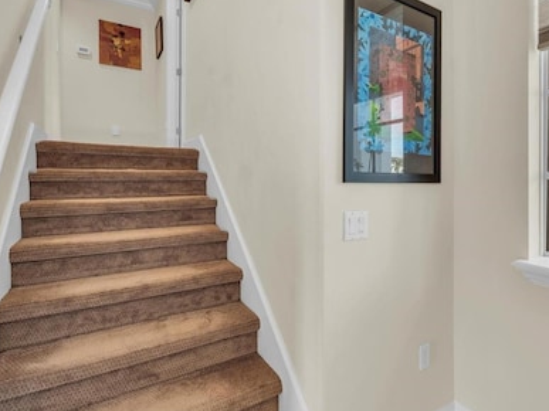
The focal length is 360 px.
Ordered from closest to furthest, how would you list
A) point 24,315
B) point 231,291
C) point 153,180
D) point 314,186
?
point 314,186 → point 24,315 → point 231,291 → point 153,180

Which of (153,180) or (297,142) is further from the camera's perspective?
(153,180)

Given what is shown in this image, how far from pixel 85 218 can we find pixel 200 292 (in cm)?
78

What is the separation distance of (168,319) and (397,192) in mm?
1246

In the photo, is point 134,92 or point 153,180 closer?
point 153,180

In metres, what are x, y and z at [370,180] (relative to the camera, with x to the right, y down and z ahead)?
(0.40, -0.10, 1.41)

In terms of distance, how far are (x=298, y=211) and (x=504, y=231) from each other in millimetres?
905

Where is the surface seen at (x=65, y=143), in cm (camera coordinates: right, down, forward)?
(-136, -43, 262)

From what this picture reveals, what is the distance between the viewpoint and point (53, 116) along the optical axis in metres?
3.39

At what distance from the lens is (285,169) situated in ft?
5.22

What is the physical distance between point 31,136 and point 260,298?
5.88 feet

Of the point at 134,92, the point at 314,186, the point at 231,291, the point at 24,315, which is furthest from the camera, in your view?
the point at 134,92

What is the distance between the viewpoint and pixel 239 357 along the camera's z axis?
1.83m

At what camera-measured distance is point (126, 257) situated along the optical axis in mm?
2054

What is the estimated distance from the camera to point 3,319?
1.65 m

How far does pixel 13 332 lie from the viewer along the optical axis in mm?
1695

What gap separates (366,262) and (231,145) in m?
1.20

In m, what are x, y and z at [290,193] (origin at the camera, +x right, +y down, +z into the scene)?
(0.08, -0.06, 1.56)

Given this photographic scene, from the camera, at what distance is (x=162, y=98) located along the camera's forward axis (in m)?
4.51

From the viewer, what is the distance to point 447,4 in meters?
1.56

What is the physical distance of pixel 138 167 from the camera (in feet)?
9.40

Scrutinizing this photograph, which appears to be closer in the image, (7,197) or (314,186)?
(314,186)

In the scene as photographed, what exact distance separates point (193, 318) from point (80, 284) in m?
0.55
